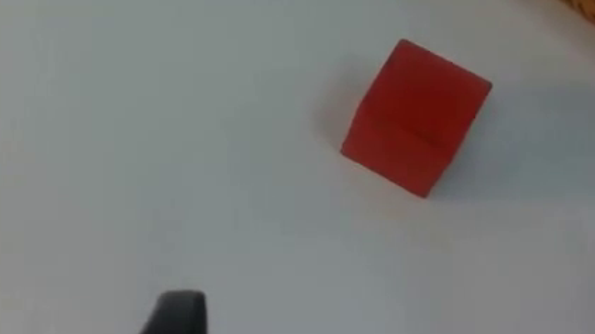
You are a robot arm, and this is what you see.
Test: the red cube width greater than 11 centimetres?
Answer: no
